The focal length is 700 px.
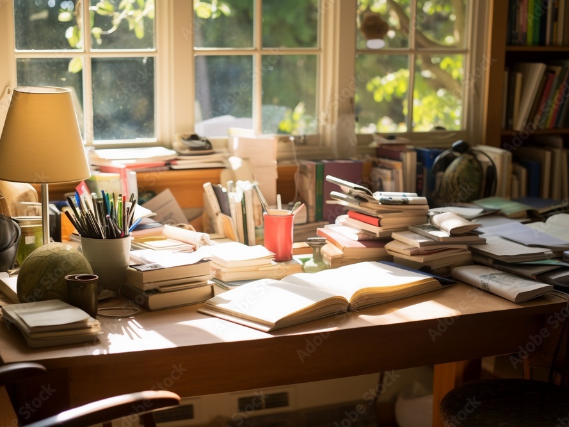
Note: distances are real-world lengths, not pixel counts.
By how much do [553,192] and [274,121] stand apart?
4.65ft

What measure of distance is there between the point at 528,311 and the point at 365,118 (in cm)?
152

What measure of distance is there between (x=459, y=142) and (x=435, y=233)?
0.95 m

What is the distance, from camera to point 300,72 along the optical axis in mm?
3029

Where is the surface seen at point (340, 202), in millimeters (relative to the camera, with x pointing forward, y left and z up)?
(2358, -191, 37)

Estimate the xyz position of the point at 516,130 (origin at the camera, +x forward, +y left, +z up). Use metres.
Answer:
(3.31, -1.10, 0.40)

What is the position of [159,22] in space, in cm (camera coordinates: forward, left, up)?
(275, 49, 76)

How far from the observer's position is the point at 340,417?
123 inches

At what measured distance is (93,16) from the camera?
8.76 ft

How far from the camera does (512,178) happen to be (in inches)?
127

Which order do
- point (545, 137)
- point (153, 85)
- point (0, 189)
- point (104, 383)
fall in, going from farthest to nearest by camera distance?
point (545, 137)
point (153, 85)
point (0, 189)
point (104, 383)

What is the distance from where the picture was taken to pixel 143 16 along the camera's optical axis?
274 centimetres

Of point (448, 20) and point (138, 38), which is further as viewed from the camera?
point (448, 20)

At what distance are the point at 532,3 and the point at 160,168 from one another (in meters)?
1.89

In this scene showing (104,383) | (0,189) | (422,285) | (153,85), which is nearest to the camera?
(104,383)

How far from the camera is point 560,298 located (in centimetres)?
191

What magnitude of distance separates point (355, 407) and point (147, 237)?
1409 millimetres

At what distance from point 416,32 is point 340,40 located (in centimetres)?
41

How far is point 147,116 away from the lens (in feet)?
9.24

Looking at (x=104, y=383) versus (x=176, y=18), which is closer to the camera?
(x=104, y=383)

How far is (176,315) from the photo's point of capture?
5.73 feet

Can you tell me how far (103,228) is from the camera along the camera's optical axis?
6.19 ft

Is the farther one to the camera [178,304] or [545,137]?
[545,137]
